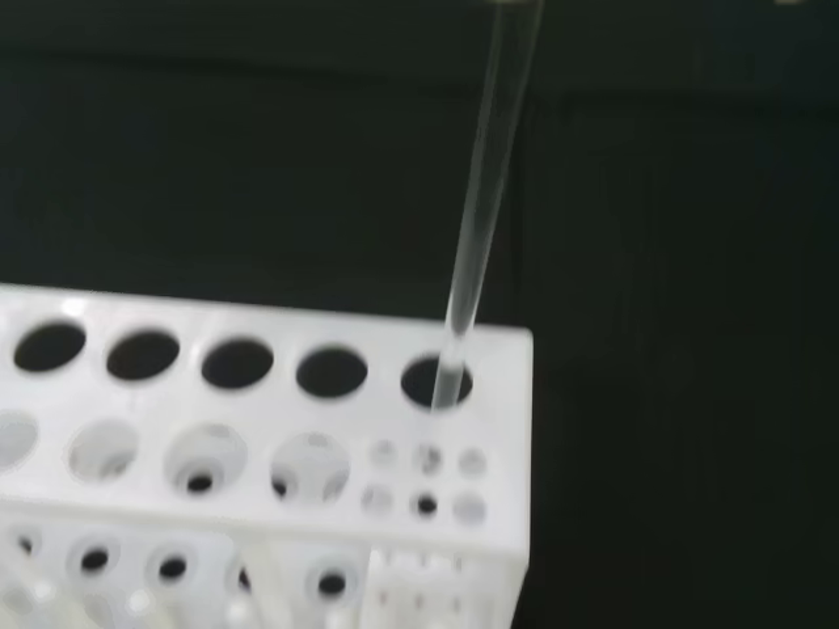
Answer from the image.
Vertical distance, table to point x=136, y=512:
8.7 cm
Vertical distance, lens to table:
28.6 cm
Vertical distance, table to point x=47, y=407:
8.6 cm
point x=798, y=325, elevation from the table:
0.0 cm
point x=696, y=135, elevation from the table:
0.0 cm
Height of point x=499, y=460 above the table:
8.7 cm
